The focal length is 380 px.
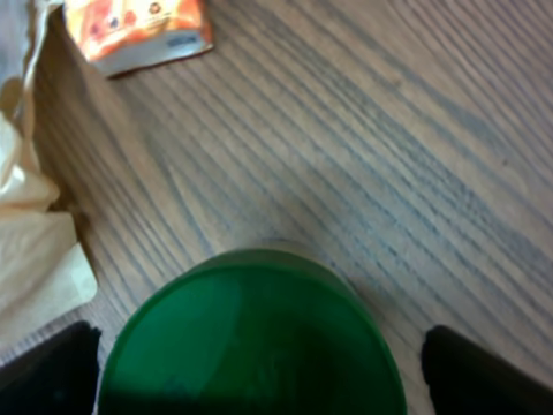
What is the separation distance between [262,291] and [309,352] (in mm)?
16

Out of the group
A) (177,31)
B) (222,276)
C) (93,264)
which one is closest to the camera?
(222,276)

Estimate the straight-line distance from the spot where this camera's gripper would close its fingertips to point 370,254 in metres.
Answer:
0.080

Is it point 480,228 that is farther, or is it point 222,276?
point 480,228

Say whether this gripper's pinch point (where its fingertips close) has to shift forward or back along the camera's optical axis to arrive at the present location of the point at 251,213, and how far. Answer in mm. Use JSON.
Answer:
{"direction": "forward", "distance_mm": 70}

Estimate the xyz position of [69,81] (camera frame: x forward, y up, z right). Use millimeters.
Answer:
(174, 60, -98)

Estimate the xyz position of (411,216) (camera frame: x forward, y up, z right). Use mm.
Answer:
(161, -4, 58)

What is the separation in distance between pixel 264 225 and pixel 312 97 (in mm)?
61

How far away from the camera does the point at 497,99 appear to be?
162 millimetres

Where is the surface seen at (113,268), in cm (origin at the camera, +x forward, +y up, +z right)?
(16.8, -2.7, -7.4)

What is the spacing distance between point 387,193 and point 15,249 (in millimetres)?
145

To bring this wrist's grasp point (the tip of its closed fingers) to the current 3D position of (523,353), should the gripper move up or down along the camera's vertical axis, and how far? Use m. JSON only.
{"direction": "down", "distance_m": 0.026}

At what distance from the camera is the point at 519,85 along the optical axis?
0.162 meters

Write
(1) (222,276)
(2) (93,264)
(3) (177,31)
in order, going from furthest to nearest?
(2) (93,264), (3) (177,31), (1) (222,276)

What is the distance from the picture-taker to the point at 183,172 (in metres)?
0.168

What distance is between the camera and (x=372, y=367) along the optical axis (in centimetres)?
7.5

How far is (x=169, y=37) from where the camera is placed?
0.150m

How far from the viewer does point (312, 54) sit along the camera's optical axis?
16.8cm

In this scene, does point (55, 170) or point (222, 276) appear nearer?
point (222, 276)

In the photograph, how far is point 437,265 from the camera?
0.159 m

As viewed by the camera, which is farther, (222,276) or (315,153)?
(315,153)

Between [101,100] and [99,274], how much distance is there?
0.081 m

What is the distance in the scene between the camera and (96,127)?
172mm

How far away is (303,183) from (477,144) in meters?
0.077

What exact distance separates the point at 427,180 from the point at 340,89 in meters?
0.055

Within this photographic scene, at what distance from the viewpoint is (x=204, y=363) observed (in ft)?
0.253

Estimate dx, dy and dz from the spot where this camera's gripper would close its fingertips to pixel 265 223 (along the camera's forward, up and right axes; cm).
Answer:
(7.0, 2.8, -0.3)
